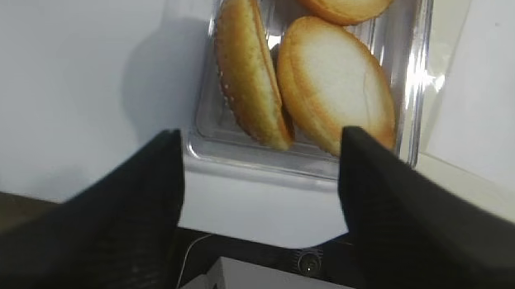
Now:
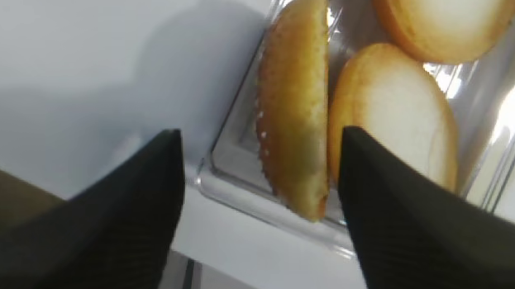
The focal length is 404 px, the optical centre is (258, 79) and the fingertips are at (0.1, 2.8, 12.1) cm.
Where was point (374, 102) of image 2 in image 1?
[307, 56]
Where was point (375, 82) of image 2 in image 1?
[305, 42]
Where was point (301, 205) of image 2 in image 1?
[270, 135]
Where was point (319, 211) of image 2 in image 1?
[285, 138]
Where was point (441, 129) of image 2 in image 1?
[370, 71]
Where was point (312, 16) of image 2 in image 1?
out of view
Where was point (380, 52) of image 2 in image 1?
[304, 22]
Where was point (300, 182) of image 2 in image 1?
[266, 121]
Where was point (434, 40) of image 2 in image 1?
[341, 5]
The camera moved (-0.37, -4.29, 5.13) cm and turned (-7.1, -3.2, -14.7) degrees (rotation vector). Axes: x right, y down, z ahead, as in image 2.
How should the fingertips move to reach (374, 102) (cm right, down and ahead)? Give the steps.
Match in image 1: (307, 56)
Lens distortion: small
With the camera's turn undone = (307, 56) rotated by (7.1, 3.2, 14.7) degrees = (341, 22)
Shift in y = 22 - 102 = -80 px
Pixels from centre = 22 - 79 = -57 px
Depth = (focal length * move down - pixels from centre * move ahead) / shift = (404 * (-4.29) - (-57) * 5.13) / (-80) = (-1733.16 - (-292.41)) / (-80) = -1440.75 / (-80) = 18.0 cm
Right of the camera = (x - centre x) * depth / focal length = (374 - 258) * 18.0 / 404 = 5.2 cm
Down from the camera = (y - centre y) * depth / focal length = (102 - 79) * 18.0 / 404 = 1.0 cm
From the fingertips = (right, down, depth) - fingertips = (5.2, 1.0, 18.0) - (0.1, 2.8, 12.1) = (5.1, -1.8, 5.9) cm
Between the fingers? no
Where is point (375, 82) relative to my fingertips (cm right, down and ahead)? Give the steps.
Match in image 1: (305, 42)
Lens distortion: small
With the camera's turn undone = (305, 42) rotated by (7.1, 3.2, 14.7) degrees = (343, 7)
Shift in y = 7 - 82 = -75 px
Pixels from centre = 7 - 79 = -72 px
Depth = (focal length * move down - pixels from centre * move ahead) / shift = (404 * (-4.29) - (-72) * 5.13) / (-75) = (-1733.16 - (-369.36)) / (-75) = -1363.8 / (-75) = 18.2 cm
Right of the camera = (x - centre x) * depth / focal length = (375 - 258) * 18.2 / 404 = 5.3 cm
Down from the camera = (y - centre y) * depth / focal length = (82 - 79) * 18.2 / 404 = 0.1 cm
From the fingertips = (right, down, depth) - fingertips = (5.3, 0.1, 18.2) - (0.1, 2.8, 12.1) = (5.2, -2.7, 6.1) cm
Between the fingers? no
